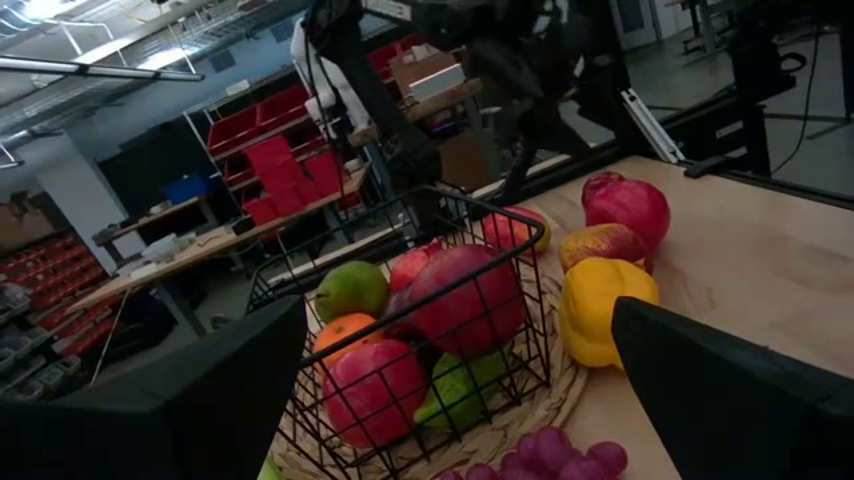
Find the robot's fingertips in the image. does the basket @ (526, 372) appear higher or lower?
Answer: Lower
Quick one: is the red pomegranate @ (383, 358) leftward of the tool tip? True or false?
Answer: True
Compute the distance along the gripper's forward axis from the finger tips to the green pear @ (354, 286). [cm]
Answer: About 31 centimeters
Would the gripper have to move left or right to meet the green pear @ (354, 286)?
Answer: Left
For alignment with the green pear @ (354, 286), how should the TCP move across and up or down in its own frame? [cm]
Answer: 9 centimeters left, 14 centimeters down
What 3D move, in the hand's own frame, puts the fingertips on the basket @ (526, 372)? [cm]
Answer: 7 centimeters right, 16 centimeters down, 19 centimeters forward
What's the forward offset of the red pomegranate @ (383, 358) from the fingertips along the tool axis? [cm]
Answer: About 17 centimeters
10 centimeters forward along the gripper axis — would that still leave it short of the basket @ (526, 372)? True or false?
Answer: True
